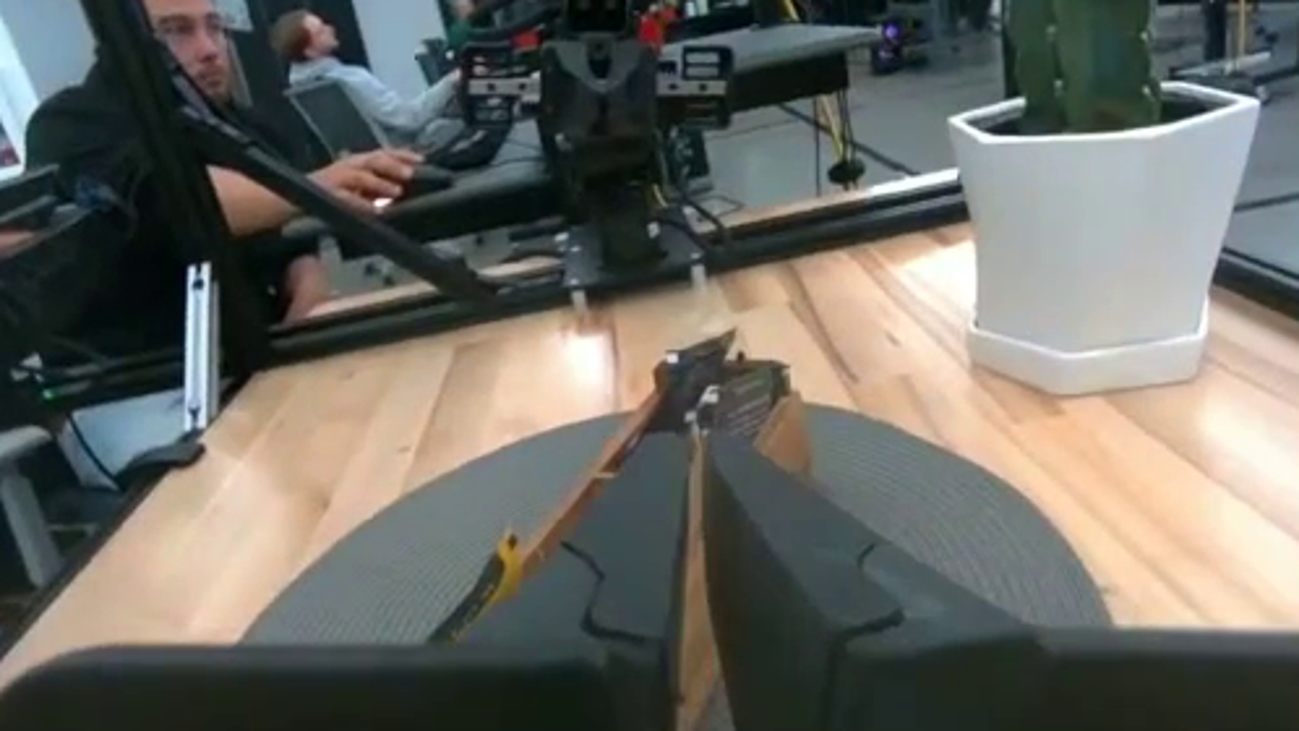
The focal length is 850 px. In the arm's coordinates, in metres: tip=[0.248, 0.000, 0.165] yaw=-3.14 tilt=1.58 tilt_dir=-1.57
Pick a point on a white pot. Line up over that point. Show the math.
White pot: pixel (1102, 207)
Spot straight below the gripper: below the image
Offset right in the image: about 0.213 m
Offset up in the image: about 0.309 m
Image right, in the arm's axes = (cos(yaw), sin(yaw)) = (cos(-3.14), sin(-3.14)) = (-1.000, -0.002)
Image up, in the arm's axes = (-sin(yaw), cos(yaw)) = (0.002, -1.000)
Move = offset right * image right + offset up * image up = 0.213 * (-1.000, -0.002) + 0.309 * (0.002, -1.000) = (-0.212, -0.309) m
Target = tip + move = (0.248, 0.000) + (-0.212, -0.309) = (0.036, -0.309) m
Length of the move = sqrt((-0.212)^2 + (-0.309)^2) = 0.375 m
Lined up to begin with (within 0.02 m)? 0.375 >= 0.02, so no
